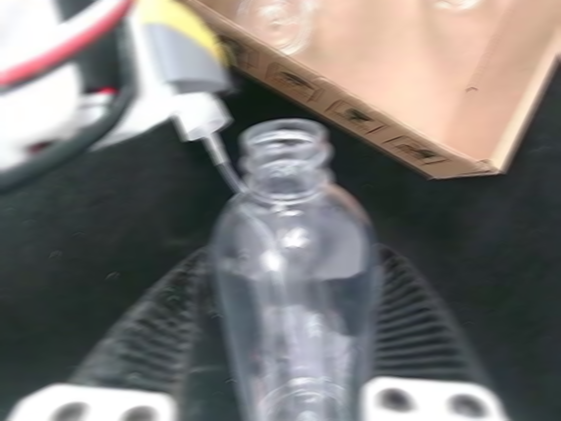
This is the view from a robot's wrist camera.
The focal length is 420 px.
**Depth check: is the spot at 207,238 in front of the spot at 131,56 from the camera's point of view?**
Nope

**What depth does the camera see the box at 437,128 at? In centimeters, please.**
22.5cm

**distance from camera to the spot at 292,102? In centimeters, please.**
22.0cm

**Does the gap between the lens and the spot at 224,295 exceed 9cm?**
Yep

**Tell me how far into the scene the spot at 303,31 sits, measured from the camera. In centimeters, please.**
21.8cm

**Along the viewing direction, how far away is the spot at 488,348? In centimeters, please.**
22.9cm

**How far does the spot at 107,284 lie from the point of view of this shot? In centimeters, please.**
21.2cm

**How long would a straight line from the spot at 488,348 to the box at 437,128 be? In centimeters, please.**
12.1cm

